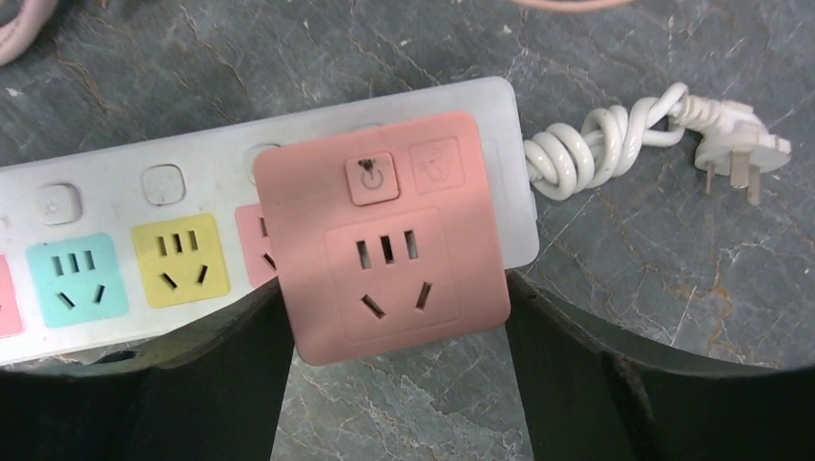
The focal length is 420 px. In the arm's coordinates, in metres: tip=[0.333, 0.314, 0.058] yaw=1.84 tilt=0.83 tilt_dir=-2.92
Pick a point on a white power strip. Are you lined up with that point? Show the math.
White power strip: pixel (131, 223)
Spot straight below the gripper: (401, 278)
Gap right in the picture ~ -0.107 m
Gap up in the picture ~ 0.019 m
Picture right, in the arm's axes = (cos(yaw), sin(yaw)) = (cos(1.84), sin(1.84)) = (-0.266, 0.964)
Picture up, in the arm's axes = (-sin(yaw), cos(yaw)) = (-0.964, -0.266)
Move = gap right * picture right + gap up * picture up = -0.107 * (-0.266, 0.964) + 0.019 * (-0.964, -0.266) = (0.010, -0.108) m
New position = tip + move = (0.333, 0.314) + (0.010, -0.108) = (0.343, 0.206) m
Length of the move = sqrt(0.010**2 + (-0.108)**2) = 0.108 m
Lined up (within 0.02 m)? 0.108 >= 0.02, so no
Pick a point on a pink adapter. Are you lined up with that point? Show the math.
Pink adapter: pixel (378, 202)
Spot straight below the gripper: (401, 278)
Gap right in the picture ~ -0.007 m
Gap up in the picture ~ 0.027 m
Picture right, in the arm's axes = (cos(yaw), sin(yaw)) = (cos(1.84), sin(1.84)) = (-0.266, 0.964)
Picture up, in the arm's axes = (-sin(yaw), cos(yaw)) = (-0.964, -0.266)
Move = gap right * picture right + gap up * picture up = -0.007 * (-0.266, 0.964) + 0.027 * (-0.964, -0.266) = (-0.024, -0.014) m
New position = tip + move = (0.333, 0.314) + (-0.024, -0.014) = (0.309, 0.300) m
Length of the move = sqrt((-0.024)**2 + (-0.014)**2) = 0.028 m
Lined up (within 0.02 m)? 0.028 >= 0.02, so no
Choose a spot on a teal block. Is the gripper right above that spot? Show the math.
Teal block: pixel (75, 263)
Spot straight below the gripper: (401, 278)
Gap right in the picture ~ -0.129 m
Gap up in the picture ~ 0.003 m
Picture right, in the arm's axes = (cos(yaw), sin(yaw)) = (cos(1.84), sin(1.84)) = (-0.266, 0.964)
Picture up, in the arm's axes = (-sin(yaw), cos(yaw)) = (-0.964, -0.266)
Move = gap right * picture right + gap up * picture up = -0.129 * (-0.266, 0.964) + 0.003 * (-0.964, -0.266) = (0.031, -0.125) m
New position = tip + move = (0.333, 0.314) + (0.031, -0.125) = (0.364, 0.189) m
Length of the move = sqrt(0.031**2 + (-0.125)**2) = 0.129 m
Lined up (within 0.02 m)? 0.129 >= 0.02, so no
